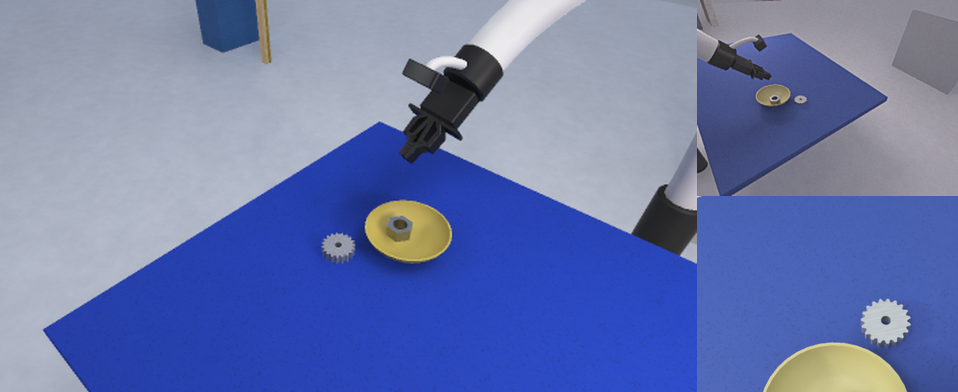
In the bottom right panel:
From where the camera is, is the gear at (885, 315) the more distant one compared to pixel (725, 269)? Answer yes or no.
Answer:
No
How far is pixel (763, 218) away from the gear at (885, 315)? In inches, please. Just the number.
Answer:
11
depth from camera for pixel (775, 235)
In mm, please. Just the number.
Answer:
382
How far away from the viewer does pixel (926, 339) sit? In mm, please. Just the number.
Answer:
261
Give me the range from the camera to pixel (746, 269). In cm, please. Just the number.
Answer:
35
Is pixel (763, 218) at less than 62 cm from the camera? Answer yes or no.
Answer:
Yes
